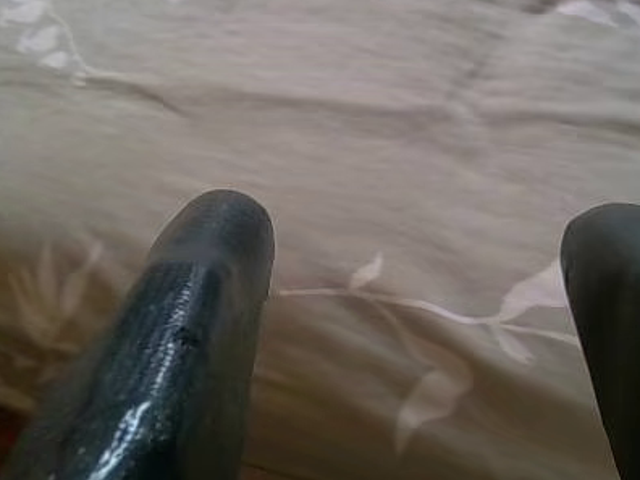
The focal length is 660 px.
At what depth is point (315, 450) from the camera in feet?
1.06

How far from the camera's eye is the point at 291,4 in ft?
1.26

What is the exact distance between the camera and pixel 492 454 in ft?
0.93

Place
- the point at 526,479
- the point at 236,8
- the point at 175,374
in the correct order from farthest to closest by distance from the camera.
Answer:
the point at 236,8, the point at 526,479, the point at 175,374

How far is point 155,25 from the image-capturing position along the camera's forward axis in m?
0.39

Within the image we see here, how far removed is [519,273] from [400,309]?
0.06m

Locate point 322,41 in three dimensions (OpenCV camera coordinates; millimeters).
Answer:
(1, -114, 368)

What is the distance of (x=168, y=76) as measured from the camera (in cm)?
36.9

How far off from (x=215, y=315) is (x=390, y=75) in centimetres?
30.3

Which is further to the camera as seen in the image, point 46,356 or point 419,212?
point 46,356

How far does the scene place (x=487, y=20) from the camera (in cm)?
36.1

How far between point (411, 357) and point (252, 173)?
0.12 m

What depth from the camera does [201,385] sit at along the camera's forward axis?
6.3 centimetres

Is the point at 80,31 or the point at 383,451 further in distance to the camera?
the point at 80,31

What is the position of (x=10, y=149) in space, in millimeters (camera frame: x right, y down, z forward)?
(-167, -49, 362)

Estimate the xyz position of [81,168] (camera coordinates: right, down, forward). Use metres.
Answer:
(-0.125, -0.038, 0.351)

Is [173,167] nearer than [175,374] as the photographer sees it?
No

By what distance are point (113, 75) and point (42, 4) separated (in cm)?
8.2

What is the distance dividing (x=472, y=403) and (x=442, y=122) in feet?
0.47

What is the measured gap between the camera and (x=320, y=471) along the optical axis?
1.096 feet

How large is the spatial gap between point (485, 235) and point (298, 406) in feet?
0.39

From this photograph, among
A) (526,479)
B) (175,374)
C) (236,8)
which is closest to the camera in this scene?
(175,374)

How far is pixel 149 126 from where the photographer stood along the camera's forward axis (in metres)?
0.36
